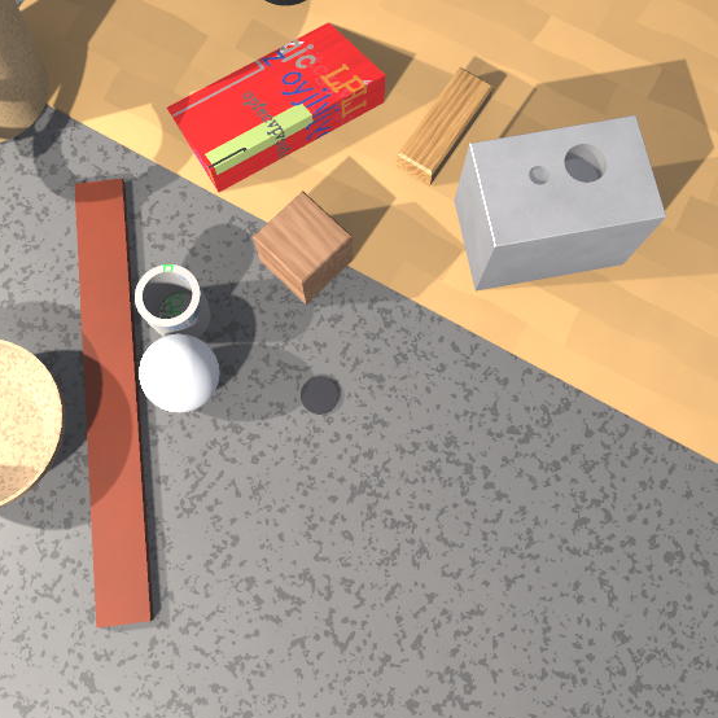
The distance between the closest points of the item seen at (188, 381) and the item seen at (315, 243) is 5cm.
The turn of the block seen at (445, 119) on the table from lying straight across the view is 57°.
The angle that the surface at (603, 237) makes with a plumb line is 0°.
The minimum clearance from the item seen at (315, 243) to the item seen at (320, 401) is 4cm.
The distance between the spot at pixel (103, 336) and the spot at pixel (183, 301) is 4cm.
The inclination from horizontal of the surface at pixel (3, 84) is 85°.
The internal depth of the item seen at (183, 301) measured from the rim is 3cm.
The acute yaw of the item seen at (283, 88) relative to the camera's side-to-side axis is 31°.
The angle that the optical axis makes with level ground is 76°.
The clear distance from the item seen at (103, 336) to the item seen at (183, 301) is 1cm.
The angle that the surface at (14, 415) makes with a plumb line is 90°.
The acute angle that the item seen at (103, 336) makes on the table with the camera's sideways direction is 83°.
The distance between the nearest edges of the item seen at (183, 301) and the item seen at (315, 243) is 3cm.
